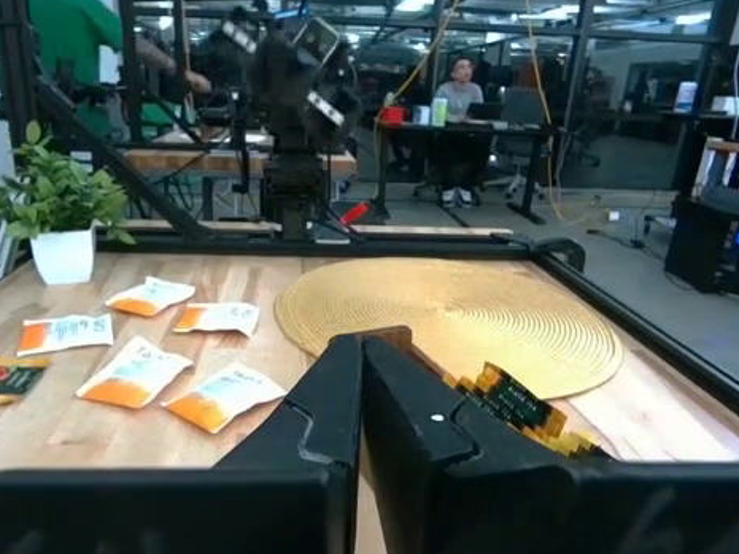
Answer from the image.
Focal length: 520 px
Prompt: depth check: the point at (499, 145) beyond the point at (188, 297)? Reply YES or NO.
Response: YES

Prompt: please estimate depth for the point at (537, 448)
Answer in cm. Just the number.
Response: 6.4

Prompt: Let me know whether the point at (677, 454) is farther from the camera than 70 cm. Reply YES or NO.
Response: NO

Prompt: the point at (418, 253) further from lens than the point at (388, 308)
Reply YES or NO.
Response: YES

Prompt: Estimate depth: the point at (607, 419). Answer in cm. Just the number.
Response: 42.9

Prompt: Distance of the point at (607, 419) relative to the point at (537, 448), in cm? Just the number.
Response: 41.3

